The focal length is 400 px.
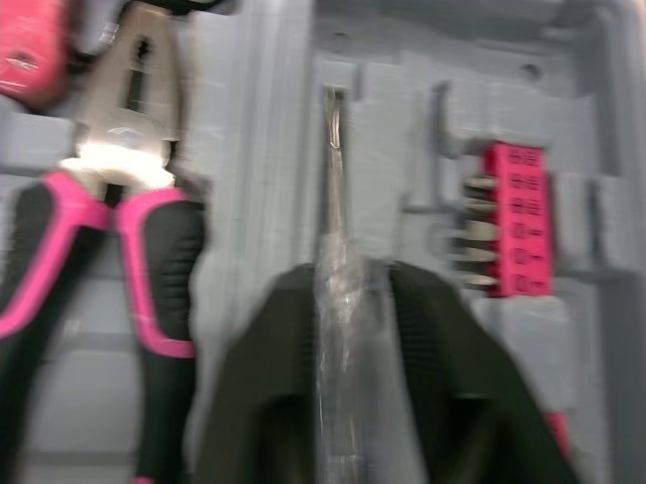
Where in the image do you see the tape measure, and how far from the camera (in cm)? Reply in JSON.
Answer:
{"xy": [30, 50], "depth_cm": 10.9}

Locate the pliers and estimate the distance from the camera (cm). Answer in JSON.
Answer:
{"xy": [122, 151], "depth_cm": 10.7}

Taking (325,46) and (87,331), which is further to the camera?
(325,46)

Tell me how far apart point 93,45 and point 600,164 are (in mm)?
162

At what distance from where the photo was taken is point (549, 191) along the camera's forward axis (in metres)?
0.122

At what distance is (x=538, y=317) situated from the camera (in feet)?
0.364

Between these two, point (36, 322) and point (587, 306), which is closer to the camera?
point (36, 322)

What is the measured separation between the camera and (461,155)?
0.397 feet

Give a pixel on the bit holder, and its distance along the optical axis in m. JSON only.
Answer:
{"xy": [515, 222], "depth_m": 0.117}

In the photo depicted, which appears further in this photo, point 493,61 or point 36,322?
point 493,61

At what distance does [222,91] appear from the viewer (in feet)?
0.375

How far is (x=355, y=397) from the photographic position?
3.83 inches

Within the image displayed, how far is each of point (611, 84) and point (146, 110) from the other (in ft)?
0.495

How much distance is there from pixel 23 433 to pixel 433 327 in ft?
0.344

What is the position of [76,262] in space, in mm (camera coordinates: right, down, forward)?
(-64, 5, 102)

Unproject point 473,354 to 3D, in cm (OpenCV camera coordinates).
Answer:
(2.6, 1.9, 6.7)

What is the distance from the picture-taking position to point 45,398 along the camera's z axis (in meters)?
0.102

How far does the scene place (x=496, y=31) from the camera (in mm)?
133

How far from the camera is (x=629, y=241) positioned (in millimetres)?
120

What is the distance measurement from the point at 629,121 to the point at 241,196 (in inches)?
4.98
